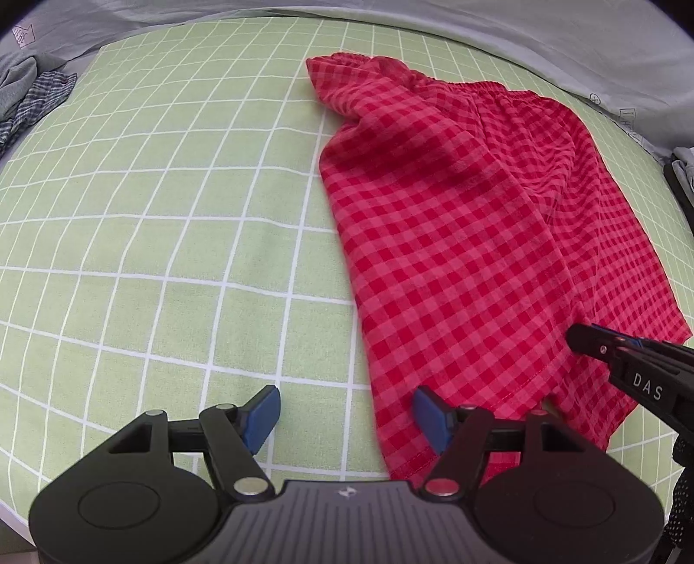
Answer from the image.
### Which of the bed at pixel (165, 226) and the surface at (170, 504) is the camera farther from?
The bed at pixel (165, 226).

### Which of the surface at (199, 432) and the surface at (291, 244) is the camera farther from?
The surface at (291, 244).

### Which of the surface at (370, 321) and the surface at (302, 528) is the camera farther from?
The surface at (370, 321).

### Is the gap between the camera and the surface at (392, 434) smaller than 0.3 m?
Yes.

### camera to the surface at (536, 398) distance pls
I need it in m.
0.156 m.

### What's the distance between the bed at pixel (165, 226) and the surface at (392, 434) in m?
0.183 m.

